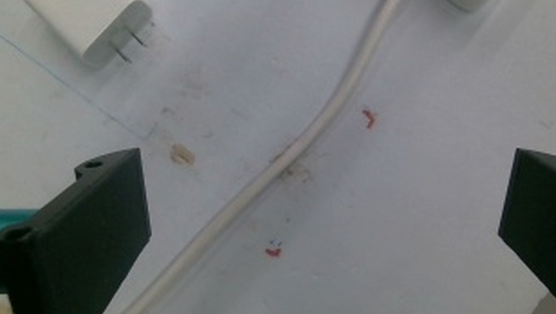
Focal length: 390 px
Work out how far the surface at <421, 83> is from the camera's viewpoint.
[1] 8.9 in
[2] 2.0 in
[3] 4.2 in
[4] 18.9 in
1
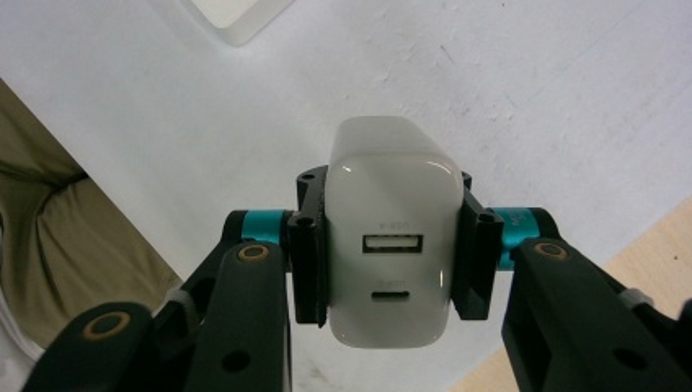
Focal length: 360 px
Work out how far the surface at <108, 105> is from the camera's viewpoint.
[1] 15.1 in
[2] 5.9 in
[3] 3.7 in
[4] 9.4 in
4
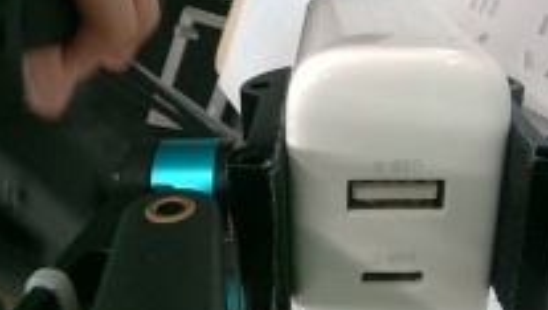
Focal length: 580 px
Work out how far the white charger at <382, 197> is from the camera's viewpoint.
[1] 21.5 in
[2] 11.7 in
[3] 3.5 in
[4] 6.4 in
3
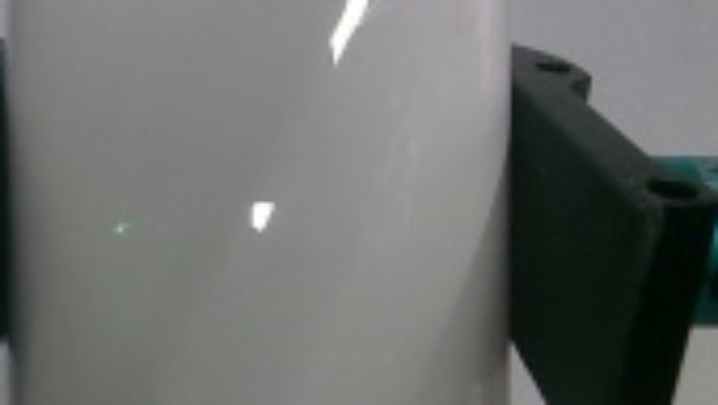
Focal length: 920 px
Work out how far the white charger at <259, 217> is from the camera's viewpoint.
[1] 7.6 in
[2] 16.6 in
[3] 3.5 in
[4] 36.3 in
3
